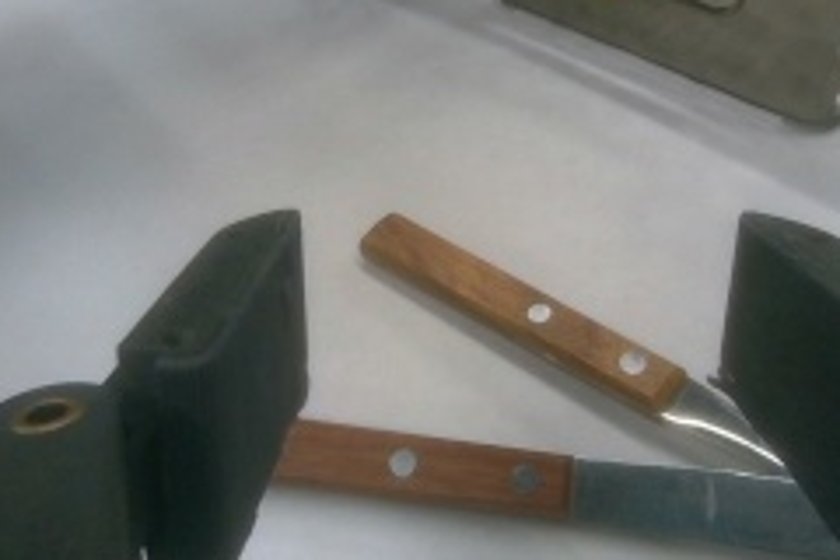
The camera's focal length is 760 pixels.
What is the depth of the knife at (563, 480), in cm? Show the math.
Real size ≈ 1.3 cm
Edge pixels: (559, 519), (567, 456)
Size in the image = √((567 − 559)² + (519 − 456)²) = 64 px
Distance = focal length × real size / size in the image = 760 × 1.3 / 64 = 15.4 cm
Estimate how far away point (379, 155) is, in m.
0.264
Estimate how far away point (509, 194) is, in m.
0.240
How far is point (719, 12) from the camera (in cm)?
23.7
